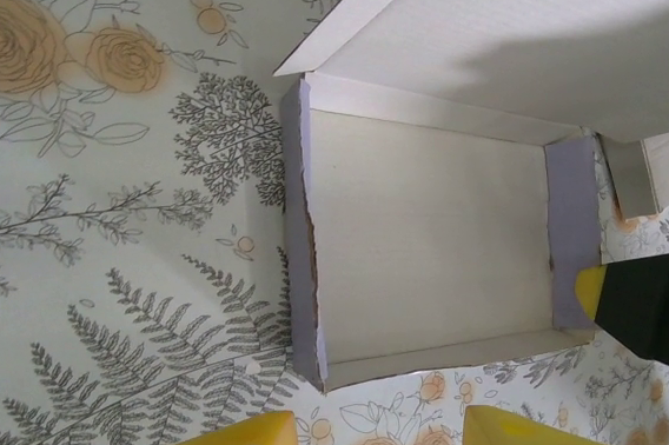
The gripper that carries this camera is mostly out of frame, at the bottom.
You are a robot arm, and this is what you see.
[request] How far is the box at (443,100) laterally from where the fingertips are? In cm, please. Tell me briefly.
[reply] Should be 3.5 centimetres to the right.
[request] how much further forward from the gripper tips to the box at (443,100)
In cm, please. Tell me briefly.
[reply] 18.5 centimetres.
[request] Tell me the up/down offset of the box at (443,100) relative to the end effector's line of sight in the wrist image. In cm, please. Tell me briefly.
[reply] Target offset 4.4 centimetres up.
